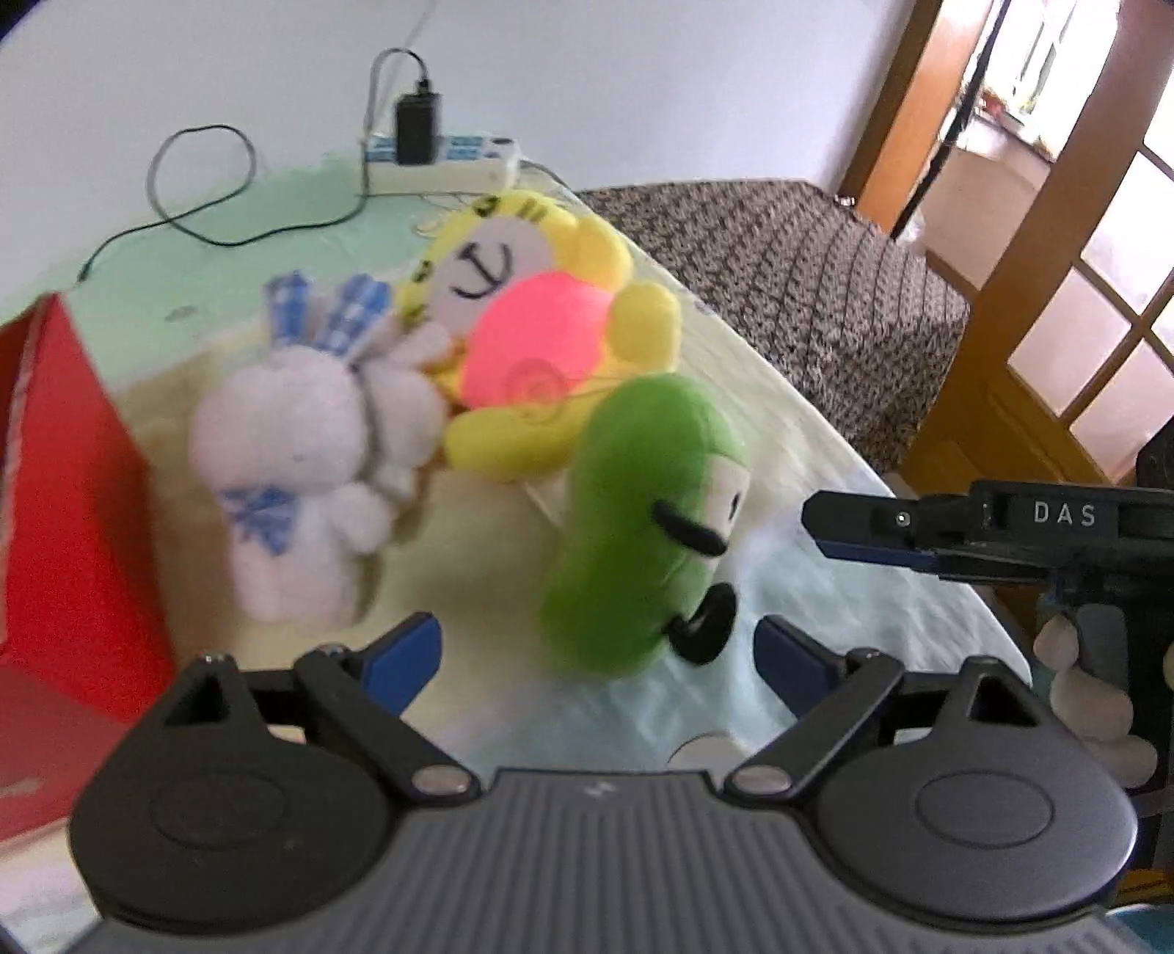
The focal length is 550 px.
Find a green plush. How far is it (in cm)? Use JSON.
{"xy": [658, 468], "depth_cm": 18.6}
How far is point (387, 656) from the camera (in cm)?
10.4
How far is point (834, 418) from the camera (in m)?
0.76
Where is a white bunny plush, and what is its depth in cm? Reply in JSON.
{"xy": [279, 439], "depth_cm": 17.4}
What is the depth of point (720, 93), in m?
0.71
